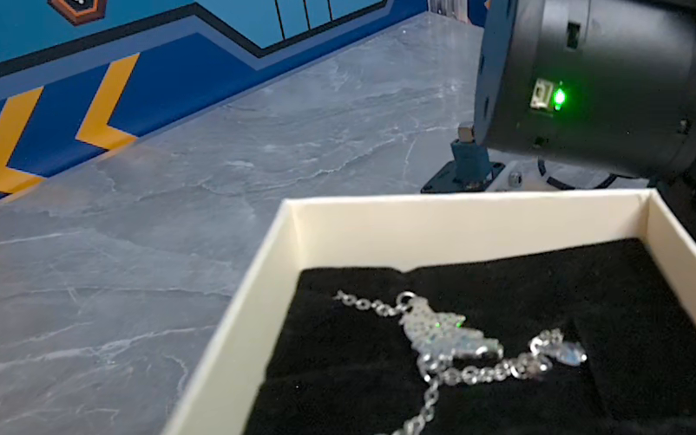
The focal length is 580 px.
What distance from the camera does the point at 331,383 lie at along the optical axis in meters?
0.102

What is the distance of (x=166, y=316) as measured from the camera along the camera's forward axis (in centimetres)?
42.4

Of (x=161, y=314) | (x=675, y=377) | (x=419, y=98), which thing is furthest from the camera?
(x=419, y=98)

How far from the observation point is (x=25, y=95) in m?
0.582

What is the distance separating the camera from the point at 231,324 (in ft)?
0.322

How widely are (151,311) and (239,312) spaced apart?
1.136 ft

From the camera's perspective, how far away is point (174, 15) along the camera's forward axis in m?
0.639

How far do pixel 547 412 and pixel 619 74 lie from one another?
0.088 m

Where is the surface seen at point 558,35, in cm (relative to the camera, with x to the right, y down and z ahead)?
(5.1, -4.2, 13.6)

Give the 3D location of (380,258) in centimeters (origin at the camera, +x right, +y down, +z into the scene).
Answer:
(0.8, 0.9, 13.6)

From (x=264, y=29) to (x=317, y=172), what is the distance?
0.242m

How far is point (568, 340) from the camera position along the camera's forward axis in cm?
10.1

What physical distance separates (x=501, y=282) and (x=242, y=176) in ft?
1.439

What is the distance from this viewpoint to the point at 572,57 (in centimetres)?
13.7

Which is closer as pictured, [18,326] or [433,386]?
[433,386]

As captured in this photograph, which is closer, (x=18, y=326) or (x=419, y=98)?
(x=18, y=326)

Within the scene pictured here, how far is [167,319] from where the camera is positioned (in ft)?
1.385

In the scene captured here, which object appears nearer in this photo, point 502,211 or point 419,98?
point 502,211

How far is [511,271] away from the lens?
0.412 feet

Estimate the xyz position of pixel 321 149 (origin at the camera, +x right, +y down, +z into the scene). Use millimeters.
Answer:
(-17, -57, 564)

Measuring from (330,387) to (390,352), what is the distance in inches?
0.50

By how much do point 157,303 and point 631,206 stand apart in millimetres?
365

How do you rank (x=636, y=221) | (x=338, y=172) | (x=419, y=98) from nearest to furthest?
(x=636, y=221) < (x=338, y=172) < (x=419, y=98)
